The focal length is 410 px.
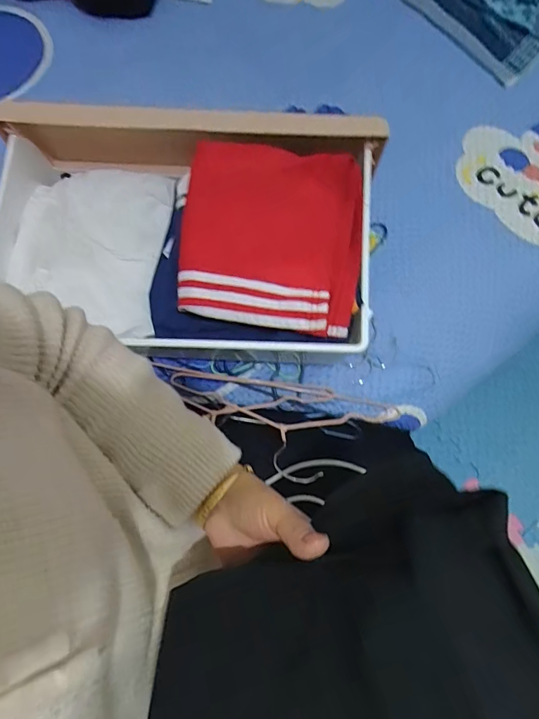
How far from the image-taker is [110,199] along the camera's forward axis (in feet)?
1.717

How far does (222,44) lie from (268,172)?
450 mm

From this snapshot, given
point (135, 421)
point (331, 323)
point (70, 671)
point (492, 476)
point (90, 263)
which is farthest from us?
point (492, 476)

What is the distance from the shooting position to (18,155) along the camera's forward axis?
0.521 metres

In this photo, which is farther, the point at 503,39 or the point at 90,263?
the point at 503,39

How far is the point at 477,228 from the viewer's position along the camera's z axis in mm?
608

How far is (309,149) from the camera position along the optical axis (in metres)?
0.467

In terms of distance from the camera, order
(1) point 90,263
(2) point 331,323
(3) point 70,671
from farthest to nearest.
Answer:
1. (1) point 90,263
2. (2) point 331,323
3. (3) point 70,671

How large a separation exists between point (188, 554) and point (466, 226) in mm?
572

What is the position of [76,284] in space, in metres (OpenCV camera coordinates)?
(-0.254, -0.099, 0.542)

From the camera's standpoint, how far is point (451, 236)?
60.5cm

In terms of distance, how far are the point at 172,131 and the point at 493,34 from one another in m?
0.577

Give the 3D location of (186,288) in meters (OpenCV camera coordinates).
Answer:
(-0.089, -0.077, 0.444)

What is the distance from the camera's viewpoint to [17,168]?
53.8 cm

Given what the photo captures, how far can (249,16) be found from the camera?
0.737 metres

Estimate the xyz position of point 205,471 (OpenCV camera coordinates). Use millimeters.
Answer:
(-49, 87, 319)

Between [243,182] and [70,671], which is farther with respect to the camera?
[243,182]

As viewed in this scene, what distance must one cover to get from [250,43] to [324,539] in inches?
34.42

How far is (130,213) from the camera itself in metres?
0.532

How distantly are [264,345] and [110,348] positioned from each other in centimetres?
16.5

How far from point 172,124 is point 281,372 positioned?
1.077ft

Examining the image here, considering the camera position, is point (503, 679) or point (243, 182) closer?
point (503, 679)

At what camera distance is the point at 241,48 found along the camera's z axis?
2.525ft
